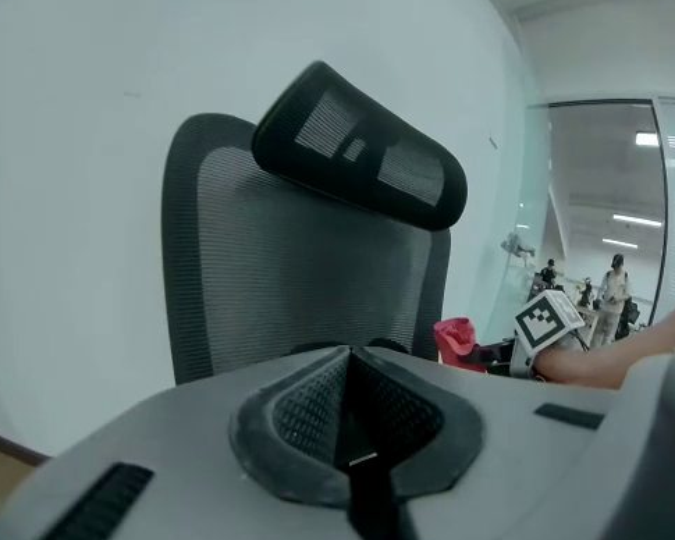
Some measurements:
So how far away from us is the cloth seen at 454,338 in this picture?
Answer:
33.1 cm
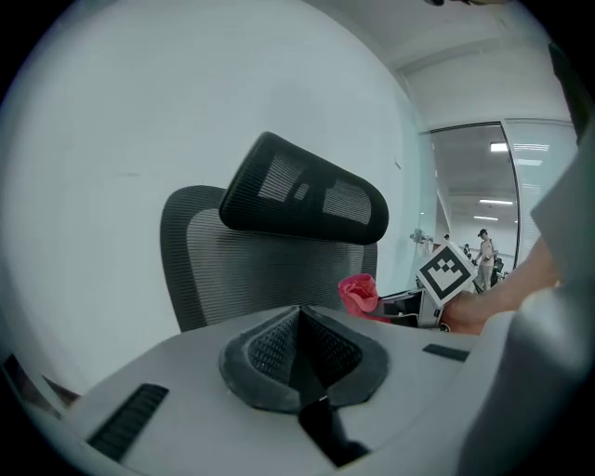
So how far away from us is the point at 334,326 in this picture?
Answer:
7.4 cm
